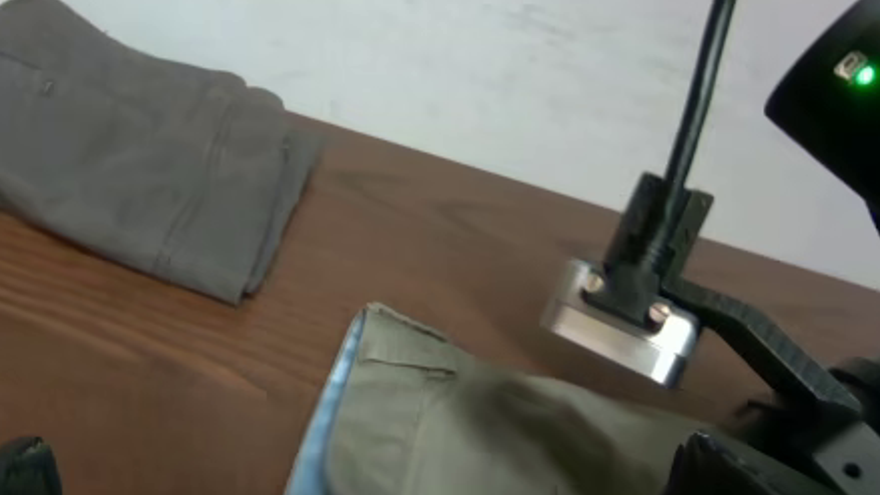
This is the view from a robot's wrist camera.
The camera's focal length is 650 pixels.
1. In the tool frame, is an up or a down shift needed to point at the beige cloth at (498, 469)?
down
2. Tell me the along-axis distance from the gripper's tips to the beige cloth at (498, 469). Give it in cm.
15.8 centimeters
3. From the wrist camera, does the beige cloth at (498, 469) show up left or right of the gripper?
right
